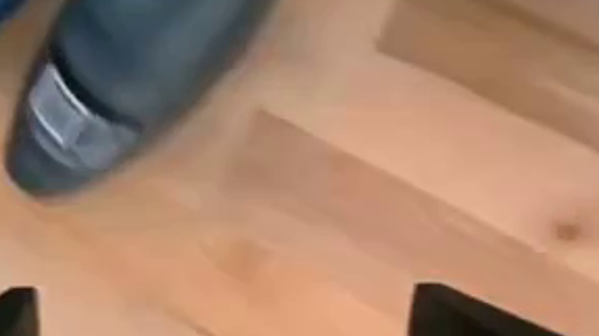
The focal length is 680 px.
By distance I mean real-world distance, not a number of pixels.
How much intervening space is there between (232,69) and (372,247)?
2.73 inches

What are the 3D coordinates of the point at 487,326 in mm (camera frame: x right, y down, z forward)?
(24, 21, 93)

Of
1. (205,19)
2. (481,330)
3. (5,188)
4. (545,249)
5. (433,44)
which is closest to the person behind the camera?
(481,330)

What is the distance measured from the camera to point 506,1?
18.0cm

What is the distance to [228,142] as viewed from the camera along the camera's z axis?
0.686ft

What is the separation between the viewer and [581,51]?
0.599ft

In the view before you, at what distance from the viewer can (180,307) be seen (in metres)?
0.24

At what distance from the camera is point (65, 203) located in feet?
0.75

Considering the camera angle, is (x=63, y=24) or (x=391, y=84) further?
(x=391, y=84)

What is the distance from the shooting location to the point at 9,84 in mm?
213

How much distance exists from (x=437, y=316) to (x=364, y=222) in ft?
0.36

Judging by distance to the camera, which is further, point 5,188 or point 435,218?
point 5,188

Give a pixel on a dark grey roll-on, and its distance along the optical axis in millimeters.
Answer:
(136, 24), 155 millimeters

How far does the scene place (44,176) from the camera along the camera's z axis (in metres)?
0.19

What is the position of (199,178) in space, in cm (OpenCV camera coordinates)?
(-3.2, 0.3, 21.6)

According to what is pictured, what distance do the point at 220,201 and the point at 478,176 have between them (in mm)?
77

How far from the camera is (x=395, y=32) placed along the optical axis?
0.615 ft
